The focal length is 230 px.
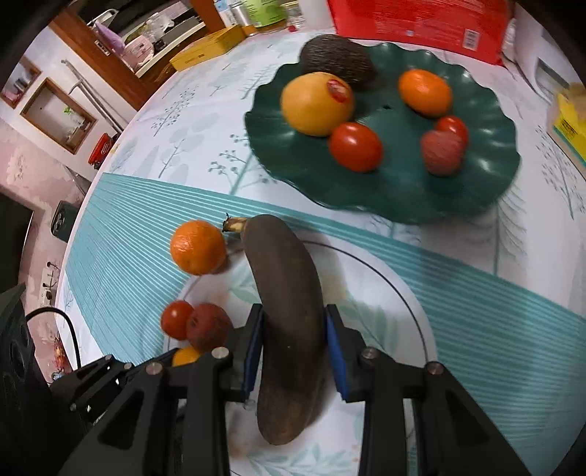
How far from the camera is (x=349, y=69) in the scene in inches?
5.39

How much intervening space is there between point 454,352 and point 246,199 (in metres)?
0.182

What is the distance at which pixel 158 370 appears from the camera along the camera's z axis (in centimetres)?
6.3

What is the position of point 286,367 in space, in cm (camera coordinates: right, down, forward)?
(-0.4, 5.5, 9.6)

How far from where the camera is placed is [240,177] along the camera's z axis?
179mm

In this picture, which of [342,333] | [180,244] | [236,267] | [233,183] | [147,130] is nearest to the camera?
[342,333]

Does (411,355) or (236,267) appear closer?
(411,355)

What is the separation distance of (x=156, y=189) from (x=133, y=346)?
0.173 m

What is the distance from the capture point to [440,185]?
0.120 metres

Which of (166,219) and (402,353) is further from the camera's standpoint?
(166,219)

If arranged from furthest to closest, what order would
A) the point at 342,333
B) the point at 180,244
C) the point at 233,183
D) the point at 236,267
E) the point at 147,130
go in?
the point at 147,130, the point at 233,183, the point at 236,267, the point at 180,244, the point at 342,333

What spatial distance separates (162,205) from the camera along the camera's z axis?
20.3 centimetres

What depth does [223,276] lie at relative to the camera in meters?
0.156

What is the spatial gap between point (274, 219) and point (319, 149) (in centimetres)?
7.2

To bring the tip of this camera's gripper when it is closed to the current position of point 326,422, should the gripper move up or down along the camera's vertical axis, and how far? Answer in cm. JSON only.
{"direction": "down", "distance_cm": 6.8}

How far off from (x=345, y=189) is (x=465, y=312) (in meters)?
0.109

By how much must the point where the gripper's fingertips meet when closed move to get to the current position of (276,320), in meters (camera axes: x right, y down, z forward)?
(-0.009, -0.004, -0.027)

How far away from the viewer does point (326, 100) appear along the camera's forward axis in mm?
123

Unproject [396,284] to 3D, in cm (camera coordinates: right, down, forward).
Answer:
(6.0, 1.9, 12.1)

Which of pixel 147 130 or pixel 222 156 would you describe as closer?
pixel 222 156

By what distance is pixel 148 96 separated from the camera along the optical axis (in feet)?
2.619

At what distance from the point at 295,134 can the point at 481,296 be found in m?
0.182

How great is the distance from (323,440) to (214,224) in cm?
17.8

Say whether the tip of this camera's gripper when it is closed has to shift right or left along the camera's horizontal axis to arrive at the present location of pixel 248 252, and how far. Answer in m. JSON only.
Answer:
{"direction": "left", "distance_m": 0.026}

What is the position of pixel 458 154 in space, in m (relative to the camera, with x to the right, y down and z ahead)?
(0.101, -0.059, 0.100)

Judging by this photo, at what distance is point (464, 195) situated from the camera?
0.105 metres

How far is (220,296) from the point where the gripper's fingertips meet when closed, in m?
0.059
